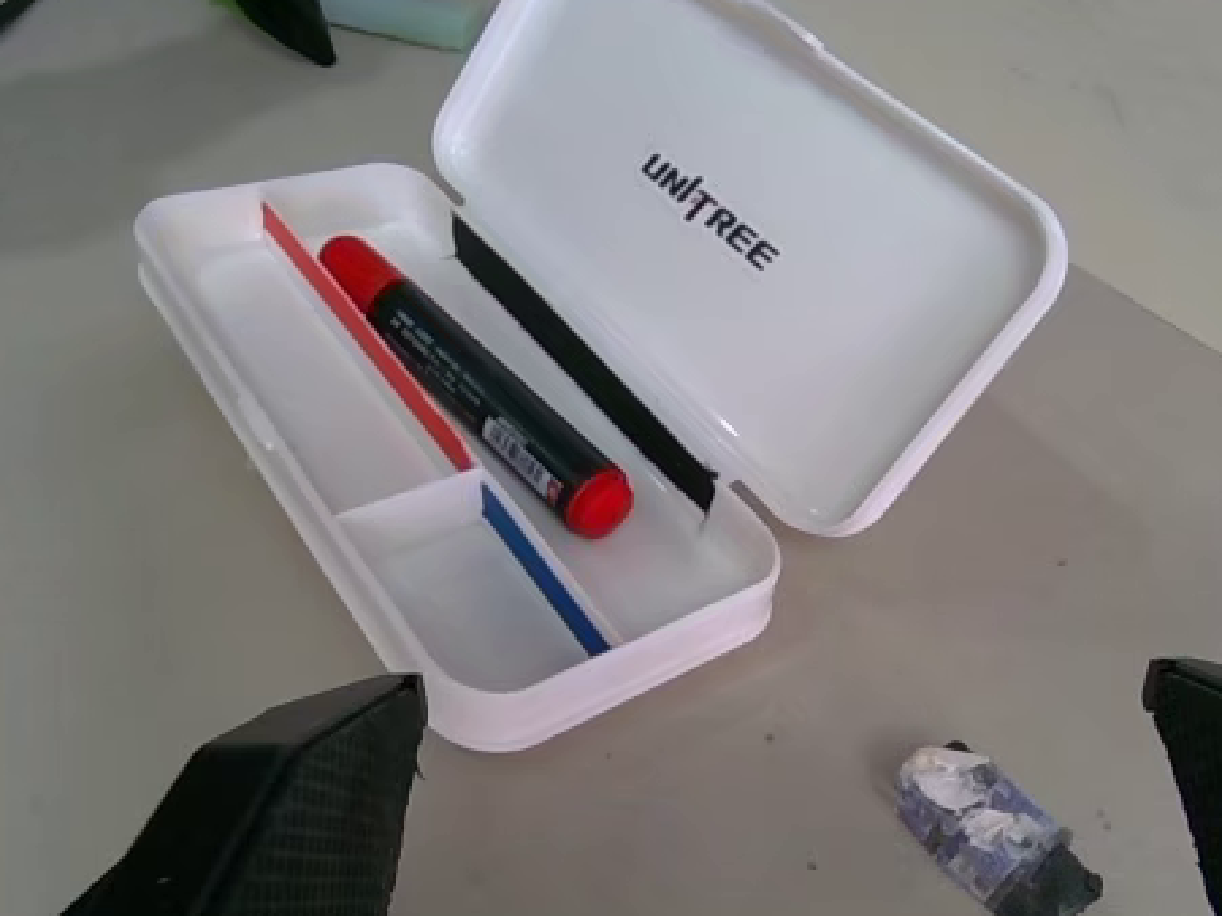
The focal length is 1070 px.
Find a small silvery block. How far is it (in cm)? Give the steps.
Location: (990, 825)
Edges: (956, 879), (1031, 797)
Size in the image = √((1031 − 956)² + (879 − 797)²) = 111 px
True size ≈ 2.2 cm
Distance = focal length × true size ÷ size in the image = 1070 × 2.2 ÷ 111 = 21.2 cm
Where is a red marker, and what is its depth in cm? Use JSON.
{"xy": [472, 394], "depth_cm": 26.6}
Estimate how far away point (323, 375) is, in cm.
28.2
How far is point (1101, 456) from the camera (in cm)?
30.3
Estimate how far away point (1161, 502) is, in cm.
29.2
